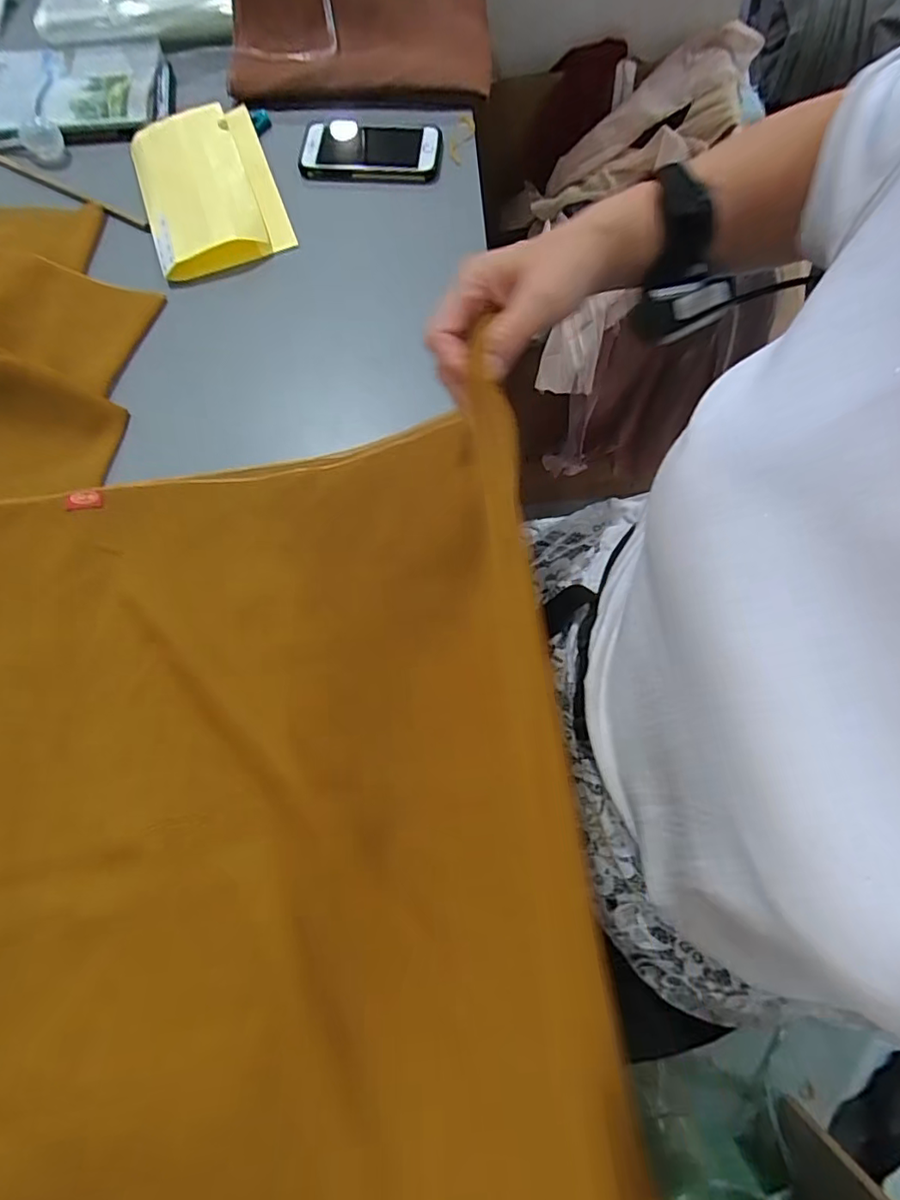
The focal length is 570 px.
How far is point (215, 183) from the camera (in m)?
0.535
